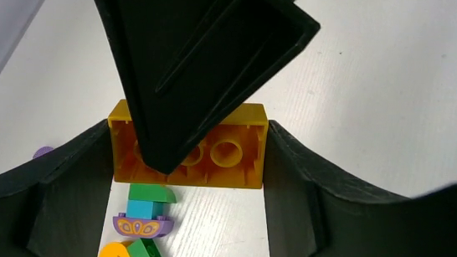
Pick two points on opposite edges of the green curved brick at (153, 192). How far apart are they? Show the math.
Real size ≈ 5.2 cm
Opposite edges: (129, 190), (174, 194)
Apparent size = sqrt((174 - 129)^2 + (194 - 190)^2) = 45 px
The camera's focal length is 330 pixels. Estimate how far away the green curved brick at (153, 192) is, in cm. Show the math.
Distance from the camera = focal length * real size / apparent size = 330 * 5.2 / 45 = 38.1 cm
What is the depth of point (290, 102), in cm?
39.0
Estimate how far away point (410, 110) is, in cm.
35.0
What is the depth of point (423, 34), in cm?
37.6
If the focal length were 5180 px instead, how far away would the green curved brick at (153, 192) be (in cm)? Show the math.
Distance from the camera = focal length * real size / apparent size = 5180 * 5.2 / 45 = 598.6 cm
